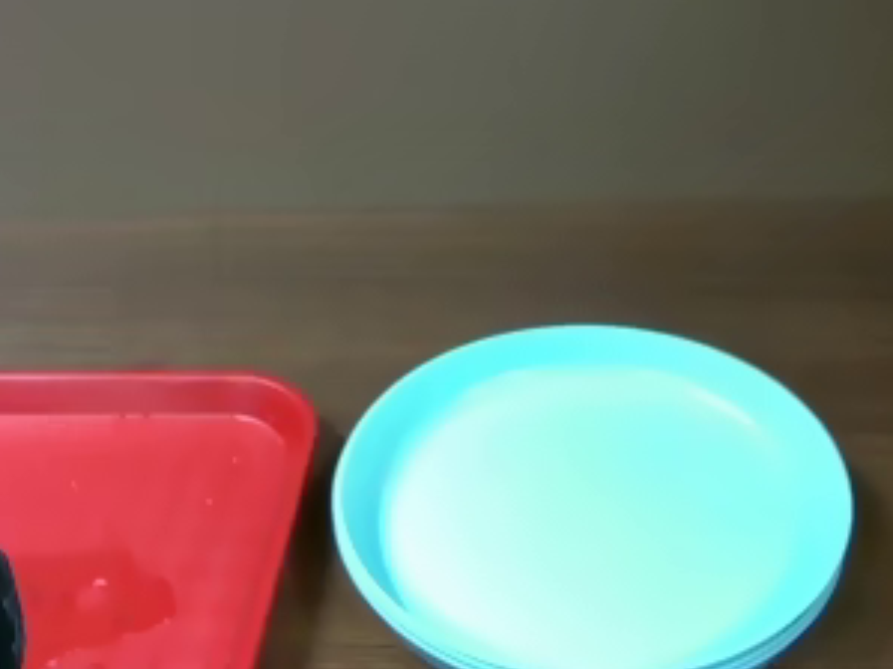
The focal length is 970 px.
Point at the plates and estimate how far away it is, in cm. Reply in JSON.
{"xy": [589, 512], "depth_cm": 36.2}
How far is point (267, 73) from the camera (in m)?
0.598
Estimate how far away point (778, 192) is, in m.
0.638
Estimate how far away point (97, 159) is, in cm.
62.1
